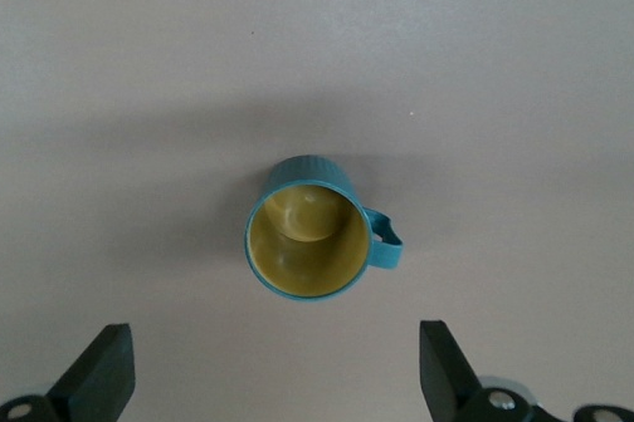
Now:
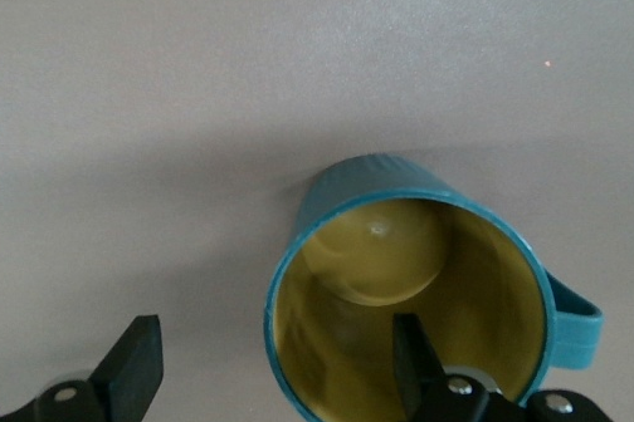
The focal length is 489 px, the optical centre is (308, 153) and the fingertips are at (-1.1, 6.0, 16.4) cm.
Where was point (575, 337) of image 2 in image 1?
[386, 253]
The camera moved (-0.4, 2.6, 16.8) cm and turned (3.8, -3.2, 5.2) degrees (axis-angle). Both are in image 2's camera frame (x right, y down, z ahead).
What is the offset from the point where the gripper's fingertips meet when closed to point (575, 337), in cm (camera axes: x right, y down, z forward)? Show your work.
In image 1: (386, 253)
Lens distortion: small
Without the rotation = (386, 253) rotated by (-3.8, 3.2, -5.2) degrees = (426, 280)
Shift in x = 426 − 575 = -149 px
Pixels from centre = 426 − 308 = 118 px
Depth = (focal length × move right − pixels from centre × move ahead) / shift = (489 × (-0.4) − 118 × 16.8) / (-149) = (-195.6 − 1982.4) / (-149) = -2178 / (-149) = 14.6 cm
Right of the camera ≈ 8.1 cm
Down from the camera ≈ 5.6 cm
From the fingertips = (right, down, depth) − fingertips = (8.1, 5.6, 14.6) − (-1.1, 6.0, 16.4) = (9.2, -0.4, -1.8) cm
Is that point where the fingertips would close? no
